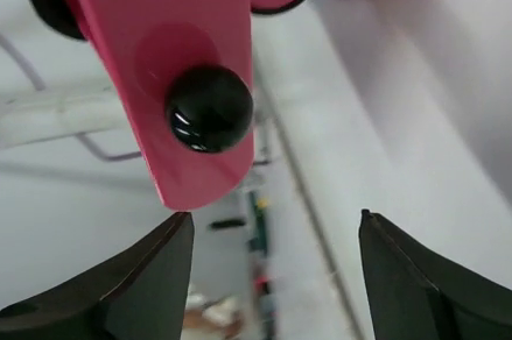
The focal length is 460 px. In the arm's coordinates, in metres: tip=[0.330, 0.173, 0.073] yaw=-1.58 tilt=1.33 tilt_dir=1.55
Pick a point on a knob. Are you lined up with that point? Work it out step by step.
Knob: at (210, 107)
Spot straight below the gripper: (502, 175)
Error right in the image ≈ -0.033 m
Error up in the image ≈ 0.024 m
Image right, in the arm's axes = (cos(yaw), sin(yaw)) = (cos(-1.58), sin(-1.58)) = (-0.009, -1.000)
Image up, in the arm's axes = (-sin(yaw), cos(yaw)) = (1.000, -0.009)
Move = error right · image right + error up · image up = -0.033 · (-0.009, -1.000) + 0.024 · (1.000, -0.009) = (0.024, 0.033) m
Target = tip + move = (0.330, 0.173) + (0.024, 0.033) = (0.354, 0.206) m
Distance to move = √(0.024² + 0.033²) = 0.041 m
Lined up (within 0.02 m)? 0.041 ≥ 0.02, so no
